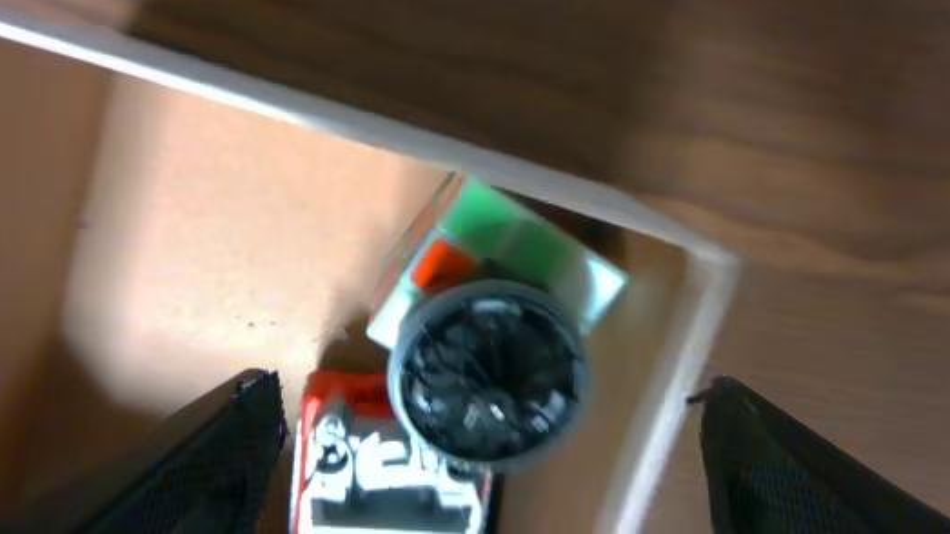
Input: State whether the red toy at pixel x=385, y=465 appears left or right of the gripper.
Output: left
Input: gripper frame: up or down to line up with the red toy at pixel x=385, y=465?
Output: down
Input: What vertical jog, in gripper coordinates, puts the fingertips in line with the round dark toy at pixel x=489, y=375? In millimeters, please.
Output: down by 30
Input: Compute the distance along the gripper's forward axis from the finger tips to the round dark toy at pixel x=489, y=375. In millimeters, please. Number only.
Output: 46
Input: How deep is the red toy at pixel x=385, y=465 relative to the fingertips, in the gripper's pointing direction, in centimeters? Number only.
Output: 5.8
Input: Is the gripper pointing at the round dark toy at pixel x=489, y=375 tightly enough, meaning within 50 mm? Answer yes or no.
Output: Yes.
